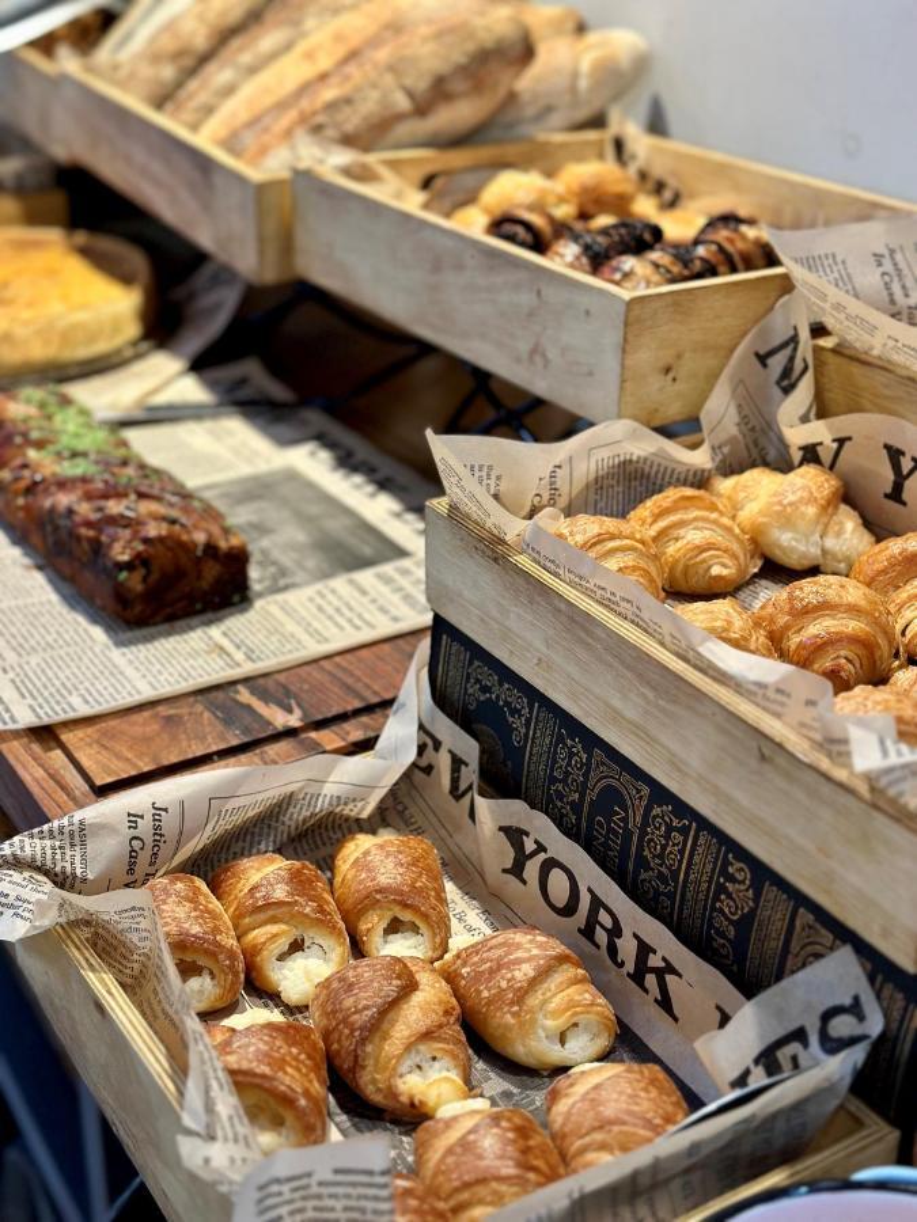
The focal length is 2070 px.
Operator: How far should the jaws open to grab the baked croissant at x=530, y=998? Use a full sentence.
Robot: A gripper closing on the baked croissant at x=530, y=998 needs an opening of about 0.07 m.
Operator: I want the one farther from the camera, the baked croissant at x=530, y=998 or the bread loaf at x=568, y=84. Use a full sentence.
Robot: As for the baked croissant at x=530, y=998 and the bread loaf at x=568, y=84, the farther away is the bread loaf.
Operator: distance camera the wooden crate at x=180, y=177
Answer in a sentence.
Robot: The distance between the camera and the wooden crate at x=180, y=177 comes out to 1.77 m.
Operator: The baked croissant at x=530, y=998 length? Use a full sentence.
Robot: Taking its longest dimension, the baked croissant at x=530, y=998 measures about 0.10 m.
